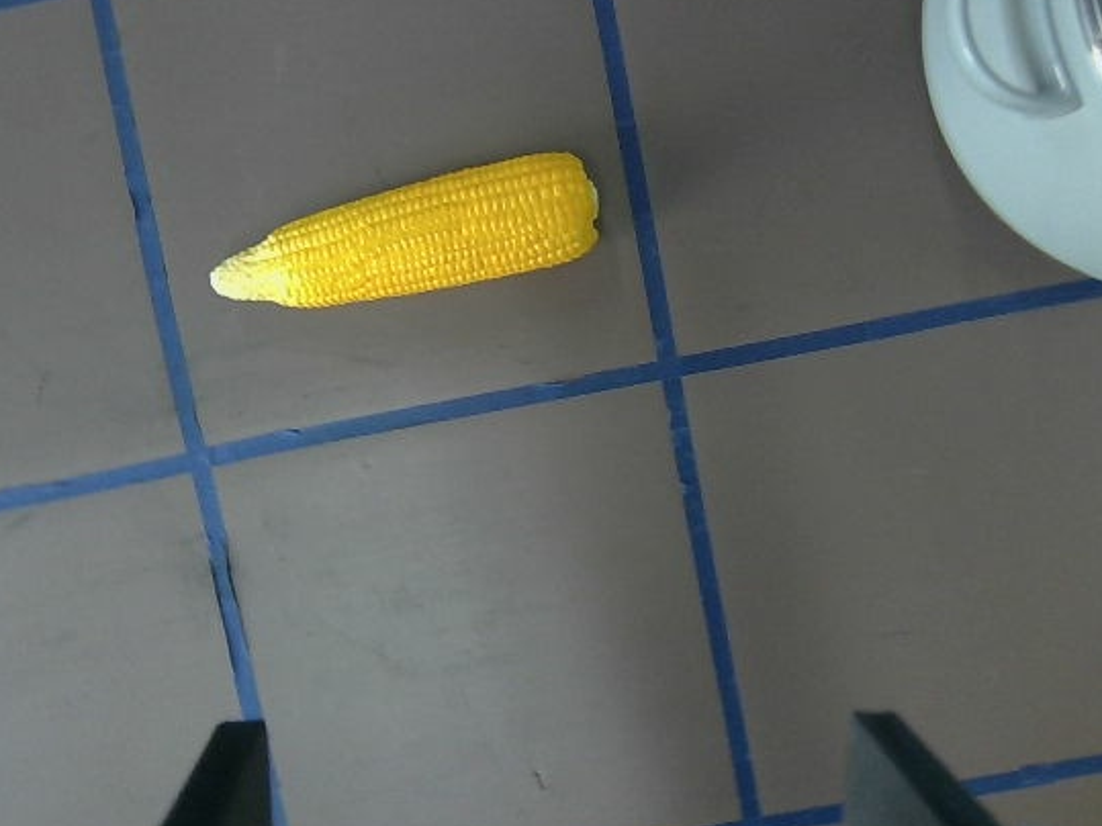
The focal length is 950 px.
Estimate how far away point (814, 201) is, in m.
0.458
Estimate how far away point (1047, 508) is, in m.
0.465
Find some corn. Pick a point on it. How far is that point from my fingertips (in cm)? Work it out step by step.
Where the fingertips would meet: pixel (548, 737), depth ≈ 16.0 cm
Corn: pixel (409, 232), depth ≈ 42.1 cm
Ahead = object depth - fingertip depth = 42.1 - 16.0 = 26.1 cm
Right of the fingertips ≈ -4.3 cm
Down from the fingertips ≈ -13.0 cm
Distance = sqrt(ahead^2 + right^2 + down^2) = sqrt(26.1^2 + (-4.3)^2 + (-13.0)^2) = 29.5 cm
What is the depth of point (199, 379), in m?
0.472
